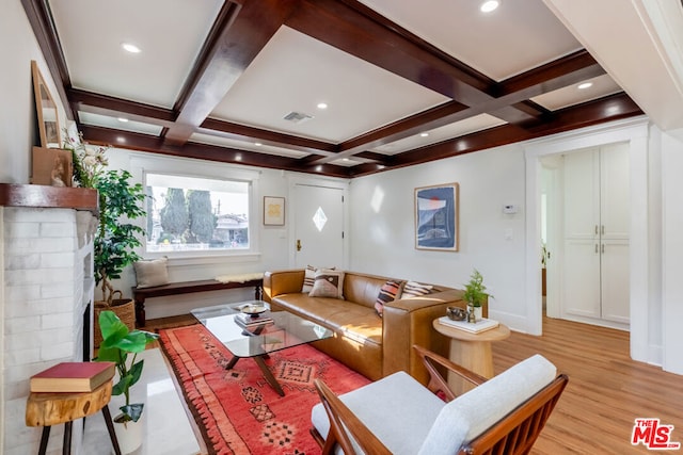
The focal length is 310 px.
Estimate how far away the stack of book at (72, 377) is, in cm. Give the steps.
Edges: (30, 378), (114, 376)
Real size ≈ 30.9 cm
Apparent size = √((114 - 30)² + (378 - 376)²) = 84 px
Distance from the camera = focal length × real size / apparent size = 310 × 30.9 / 84 = 114.0 cm
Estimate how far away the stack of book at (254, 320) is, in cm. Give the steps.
Edges: (234, 320), (273, 320)
Real size ≈ 35.9 cm
Apparent size = 273 - 234 = 39 px
Distance from the camera = focal length × real size / apparent size = 310 × 35.9 / 39 = 285.4 cm
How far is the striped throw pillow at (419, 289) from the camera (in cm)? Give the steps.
Edges: (401, 294), (434, 289)
Real size ≈ 29.9 cm
Apparent size = √((434 - 401)² + (294 - 289)²) = 33 px
Distance from the camera = focal length × real size / apparent size = 310 × 29.9 / 33 = 280.9 cm
